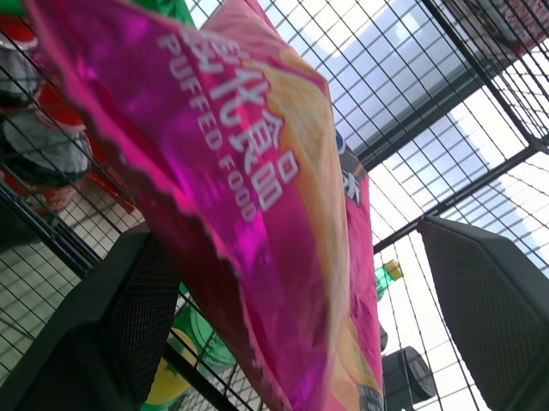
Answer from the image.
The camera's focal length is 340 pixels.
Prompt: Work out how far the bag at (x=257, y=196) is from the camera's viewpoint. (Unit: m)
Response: 0.073 m.

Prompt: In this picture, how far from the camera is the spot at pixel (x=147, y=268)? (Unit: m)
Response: 0.072 m.

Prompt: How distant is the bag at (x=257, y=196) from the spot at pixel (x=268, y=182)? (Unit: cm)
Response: 0.5 cm.

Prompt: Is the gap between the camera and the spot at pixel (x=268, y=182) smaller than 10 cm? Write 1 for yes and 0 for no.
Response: 1

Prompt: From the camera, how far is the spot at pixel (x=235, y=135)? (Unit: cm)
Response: 7.1 cm.

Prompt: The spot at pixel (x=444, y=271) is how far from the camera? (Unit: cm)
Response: 9.0 cm.

